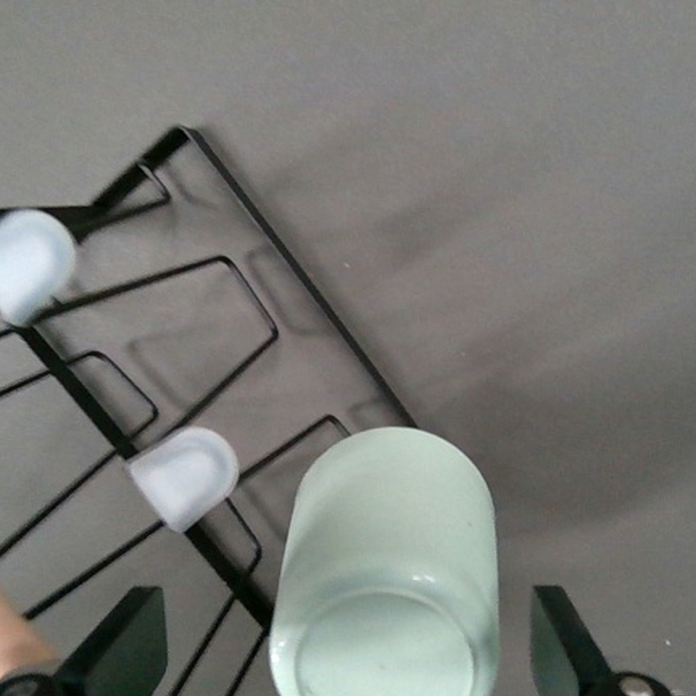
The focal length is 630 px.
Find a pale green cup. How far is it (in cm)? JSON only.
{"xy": [384, 601], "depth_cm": 15.1}
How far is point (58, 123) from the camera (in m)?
0.283
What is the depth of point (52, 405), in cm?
32.3
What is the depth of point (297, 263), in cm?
28.7
